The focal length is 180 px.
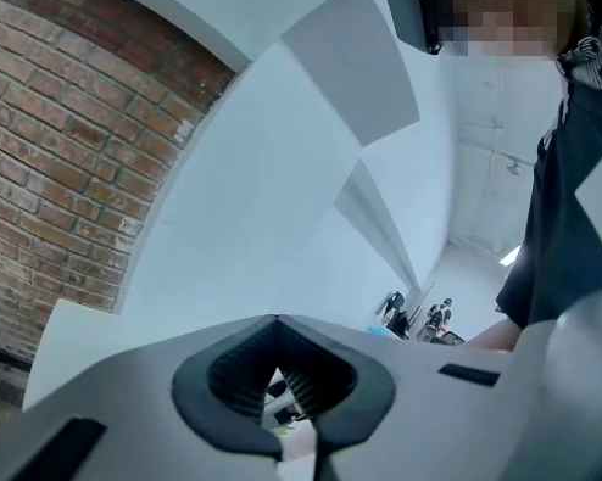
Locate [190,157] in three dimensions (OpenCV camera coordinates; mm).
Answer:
(-190, -146, 269)

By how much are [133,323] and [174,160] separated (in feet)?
1.360

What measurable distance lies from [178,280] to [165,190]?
20.2 centimetres

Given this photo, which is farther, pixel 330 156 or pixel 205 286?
pixel 330 156

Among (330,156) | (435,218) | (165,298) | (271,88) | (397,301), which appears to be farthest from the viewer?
(397,301)

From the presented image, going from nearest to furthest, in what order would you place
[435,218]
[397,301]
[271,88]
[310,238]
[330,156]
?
1. [271,88]
2. [330,156]
3. [310,238]
4. [435,218]
5. [397,301]

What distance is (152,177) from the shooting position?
1.173ft

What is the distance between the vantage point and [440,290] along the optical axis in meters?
3.510

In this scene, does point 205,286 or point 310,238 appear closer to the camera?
point 205,286

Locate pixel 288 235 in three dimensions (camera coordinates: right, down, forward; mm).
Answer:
(-33, -12, 482)

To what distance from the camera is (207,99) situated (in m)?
0.347

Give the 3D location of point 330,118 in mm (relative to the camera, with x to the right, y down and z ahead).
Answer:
(82, -300, 409)

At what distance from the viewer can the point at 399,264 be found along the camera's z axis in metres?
1.895

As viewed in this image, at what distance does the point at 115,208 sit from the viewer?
12.98 inches

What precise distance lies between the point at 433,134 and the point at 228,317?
4.799 ft

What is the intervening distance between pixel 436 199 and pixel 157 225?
1.979m

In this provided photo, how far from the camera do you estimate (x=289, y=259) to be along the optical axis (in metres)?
0.525

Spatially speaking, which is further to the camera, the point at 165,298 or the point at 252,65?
the point at 165,298

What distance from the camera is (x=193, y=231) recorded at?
331 millimetres

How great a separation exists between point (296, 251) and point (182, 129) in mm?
445

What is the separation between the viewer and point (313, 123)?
38.9cm

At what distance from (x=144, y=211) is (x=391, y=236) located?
131.9cm

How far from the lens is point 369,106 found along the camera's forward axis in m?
0.386
